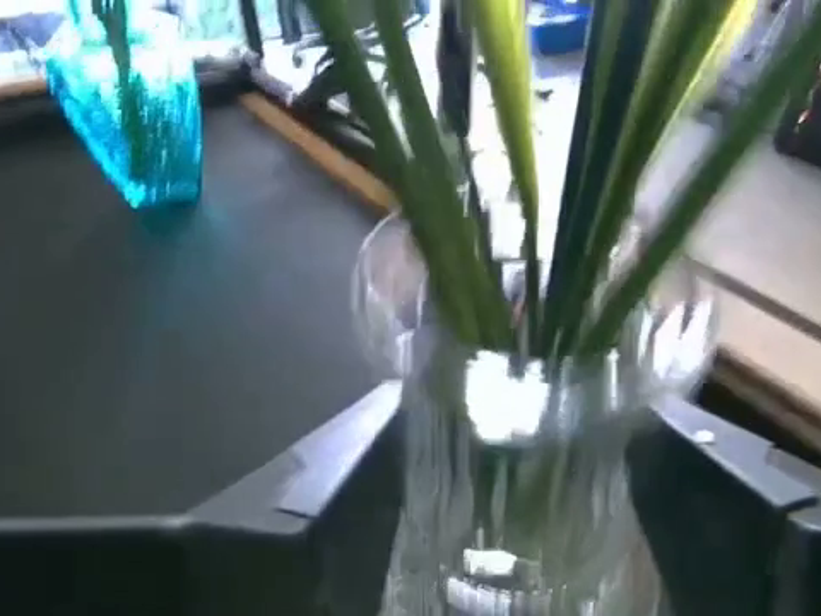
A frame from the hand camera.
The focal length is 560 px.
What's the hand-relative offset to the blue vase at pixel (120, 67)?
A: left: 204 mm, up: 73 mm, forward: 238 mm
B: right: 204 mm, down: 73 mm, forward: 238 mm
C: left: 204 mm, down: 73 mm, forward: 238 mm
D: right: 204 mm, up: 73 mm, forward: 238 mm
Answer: A
